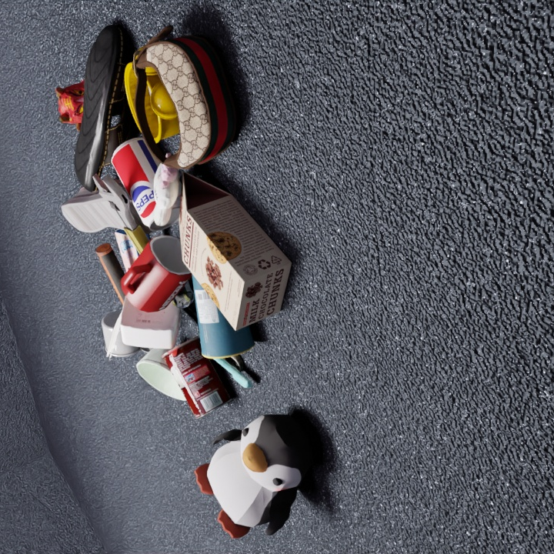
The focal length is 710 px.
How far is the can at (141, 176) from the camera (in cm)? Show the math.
Opposite edges: (125, 142), (168, 225)
Real span across the line of sight ≈ 14.3 cm
Apparent span = sqrt((168 - 125)^2 + (225 - 142)^2) = 93 px
Distance = focal length * real span / apparent span = 710 * 14.3 / 93 = 109.2 cm
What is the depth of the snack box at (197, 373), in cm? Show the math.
Opposite edges: (178, 345), (214, 409)
Real span across the line of sight ≈ 12.2 cm
Apparent span = sqrt((214 - 178)^2 + (409 - 345)^2) = 73 px
Distance = focal length * real span / apparent span = 710 * 12.2 / 73 = 118.7 cm
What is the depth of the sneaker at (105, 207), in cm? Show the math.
Opposite edges: (61, 208), (135, 209)
Real span across the line of sight ≈ 12.6 cm
Apparent span = sqrt((135 - 61)^2 + (209 - 208)^2) = 74 px
Distance = focal length * real span / apparent span = 710 * 12.6 / 74 = 120.9 cm
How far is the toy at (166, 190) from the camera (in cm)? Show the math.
Opposite edges: (169, 155), (166, 226)
Real span across the line of sight ≈ 9.7 cm
Apparent span = sqrt((169 - 166)^2 + (226 - 155)^2) = 71 px
Distance = focal length * real span / apparent span = 710 * 9.7 / 71 = 97.0 cm
